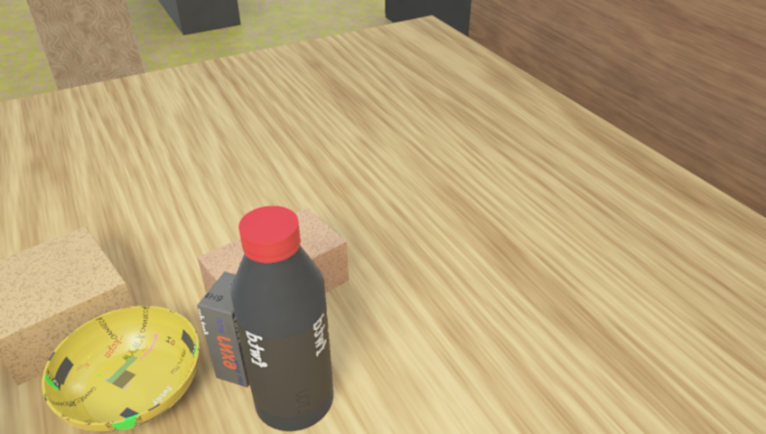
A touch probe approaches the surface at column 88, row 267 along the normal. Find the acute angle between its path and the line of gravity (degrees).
0

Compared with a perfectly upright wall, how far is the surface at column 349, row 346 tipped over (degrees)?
90

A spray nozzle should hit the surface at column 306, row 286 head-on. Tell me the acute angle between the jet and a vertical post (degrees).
66

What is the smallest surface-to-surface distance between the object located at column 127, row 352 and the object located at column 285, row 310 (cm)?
3.3

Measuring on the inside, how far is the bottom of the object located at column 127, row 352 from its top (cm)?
2.4

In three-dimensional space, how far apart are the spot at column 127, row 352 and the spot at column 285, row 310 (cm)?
16.6

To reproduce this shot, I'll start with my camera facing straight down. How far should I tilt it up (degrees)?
52

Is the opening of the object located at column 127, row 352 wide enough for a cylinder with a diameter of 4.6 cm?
Yes

